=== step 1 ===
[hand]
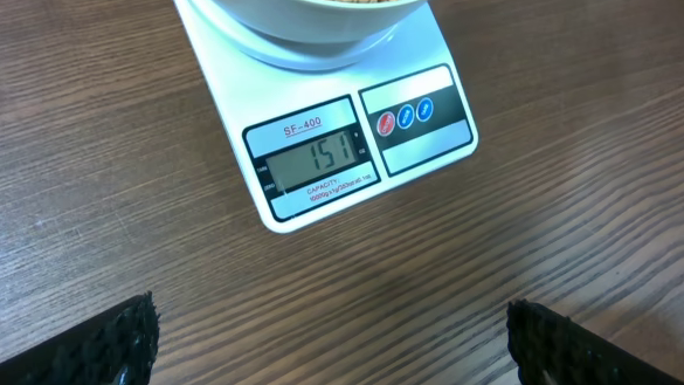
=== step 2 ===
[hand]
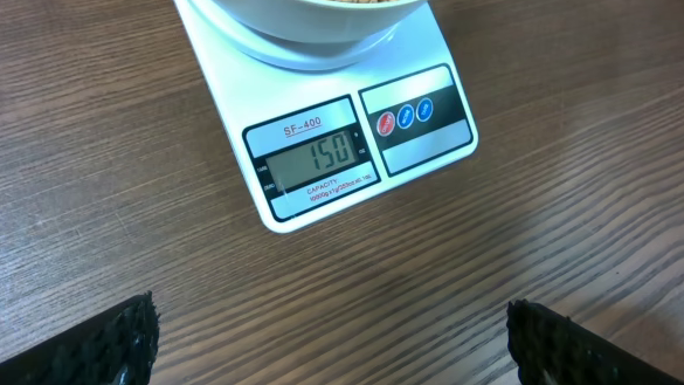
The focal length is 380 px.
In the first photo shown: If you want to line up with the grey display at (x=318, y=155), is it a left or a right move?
left

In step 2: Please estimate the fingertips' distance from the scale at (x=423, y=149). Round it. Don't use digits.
sixteen centimetres

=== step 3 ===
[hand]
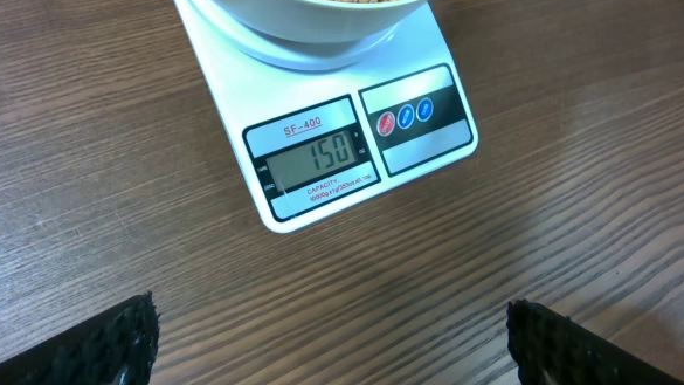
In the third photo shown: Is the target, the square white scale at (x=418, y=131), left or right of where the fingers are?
right

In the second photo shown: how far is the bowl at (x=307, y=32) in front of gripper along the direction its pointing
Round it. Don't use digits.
eleven centimetres

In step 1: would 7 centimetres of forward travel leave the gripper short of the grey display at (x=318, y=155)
yes

